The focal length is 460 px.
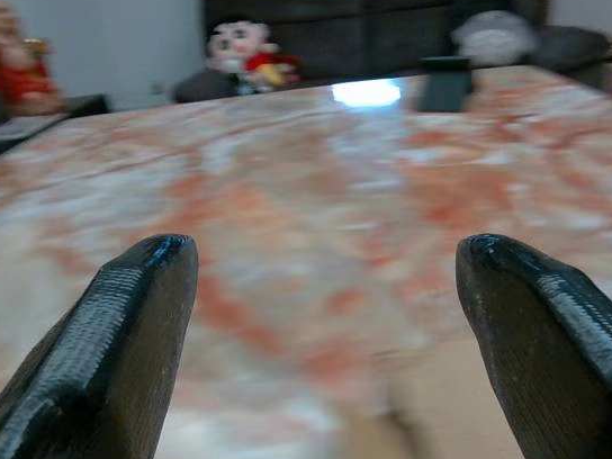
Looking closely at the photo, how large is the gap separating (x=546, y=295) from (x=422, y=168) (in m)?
0.399

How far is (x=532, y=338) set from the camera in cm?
7.3

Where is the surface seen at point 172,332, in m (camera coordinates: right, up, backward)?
(-0.025, -0.019, -0.085)

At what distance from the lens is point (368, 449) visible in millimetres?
191

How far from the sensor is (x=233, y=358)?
25.8cm

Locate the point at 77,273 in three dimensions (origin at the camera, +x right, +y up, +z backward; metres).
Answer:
(-0.180, -0.035, -0.357)

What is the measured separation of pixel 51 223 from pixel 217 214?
6.89 inches

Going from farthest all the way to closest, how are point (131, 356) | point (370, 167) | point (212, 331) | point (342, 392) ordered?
1. point (370, 167)
2. point (212, 331)
3. point (342, 392)
4. point (131, 356)

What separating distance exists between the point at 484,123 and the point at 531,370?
0.536 m

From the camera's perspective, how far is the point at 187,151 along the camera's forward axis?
0.600m

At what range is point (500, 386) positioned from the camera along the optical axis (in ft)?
0.283

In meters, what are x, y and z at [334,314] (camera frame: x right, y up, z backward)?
(0.017, -0.051, -0.280)

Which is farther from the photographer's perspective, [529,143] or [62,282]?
[529,143]

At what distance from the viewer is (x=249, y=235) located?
1.232 feet

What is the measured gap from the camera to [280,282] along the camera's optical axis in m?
0.314

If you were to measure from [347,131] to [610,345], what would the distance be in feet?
1.798

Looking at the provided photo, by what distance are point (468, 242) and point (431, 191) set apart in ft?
1.054

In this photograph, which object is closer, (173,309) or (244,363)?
(173,309)

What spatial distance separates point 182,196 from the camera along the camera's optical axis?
1.528 ft

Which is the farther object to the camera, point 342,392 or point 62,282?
point 62,282

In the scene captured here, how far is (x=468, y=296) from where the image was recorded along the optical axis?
0.329 ft

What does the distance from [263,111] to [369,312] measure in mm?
558

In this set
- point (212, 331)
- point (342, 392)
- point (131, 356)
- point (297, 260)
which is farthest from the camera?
point (297, 260)
